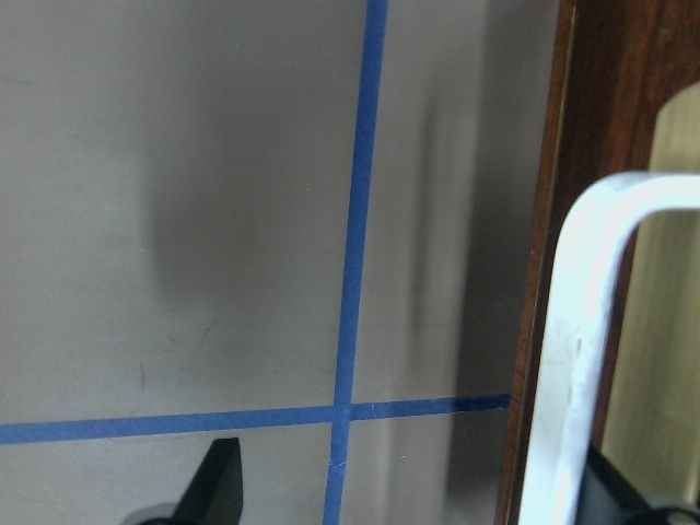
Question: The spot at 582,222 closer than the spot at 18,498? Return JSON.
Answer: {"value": true}

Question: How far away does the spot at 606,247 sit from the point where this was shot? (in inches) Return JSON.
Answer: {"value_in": 5.2}

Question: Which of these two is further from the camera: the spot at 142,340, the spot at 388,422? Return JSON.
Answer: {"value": "spot at 388,422"}

